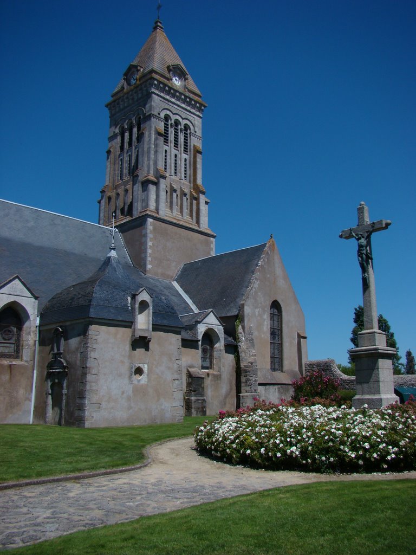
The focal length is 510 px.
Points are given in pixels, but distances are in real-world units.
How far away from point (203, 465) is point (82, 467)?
8.40ft

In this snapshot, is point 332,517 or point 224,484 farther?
point 224,484

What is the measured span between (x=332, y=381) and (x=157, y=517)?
58.6ft

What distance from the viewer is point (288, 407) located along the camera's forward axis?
1338 centimetres

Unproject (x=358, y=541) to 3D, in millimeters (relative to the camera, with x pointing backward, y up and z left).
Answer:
(-5109, -2664, -1517)

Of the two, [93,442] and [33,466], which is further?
[93,442]

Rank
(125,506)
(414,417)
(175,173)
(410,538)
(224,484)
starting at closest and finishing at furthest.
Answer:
1. (410,538)
2. (125,506)
3. (224,484)
4. (414,417)
5. (175,173)

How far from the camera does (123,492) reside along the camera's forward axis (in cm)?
774

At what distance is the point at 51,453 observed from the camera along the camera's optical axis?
1062 cm

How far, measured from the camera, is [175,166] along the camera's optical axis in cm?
3356

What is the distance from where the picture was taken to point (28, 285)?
20.1 metres

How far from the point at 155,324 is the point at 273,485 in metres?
11.1

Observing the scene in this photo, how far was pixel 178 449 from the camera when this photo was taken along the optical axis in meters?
12.5

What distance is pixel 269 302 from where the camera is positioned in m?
26.3

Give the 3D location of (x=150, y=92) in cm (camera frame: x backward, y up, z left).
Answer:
(-3309, 1209, 377)

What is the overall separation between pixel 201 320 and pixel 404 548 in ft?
60.7

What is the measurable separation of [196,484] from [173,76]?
31.8m

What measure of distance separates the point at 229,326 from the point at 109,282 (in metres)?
8.36

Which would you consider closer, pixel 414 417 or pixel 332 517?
pixel 332 517

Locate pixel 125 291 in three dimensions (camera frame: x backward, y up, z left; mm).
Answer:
(-18891, -515, 3082)

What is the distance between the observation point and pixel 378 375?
12.8 metres

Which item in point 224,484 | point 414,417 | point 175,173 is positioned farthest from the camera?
point 175,173

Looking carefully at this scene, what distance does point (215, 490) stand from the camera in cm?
816
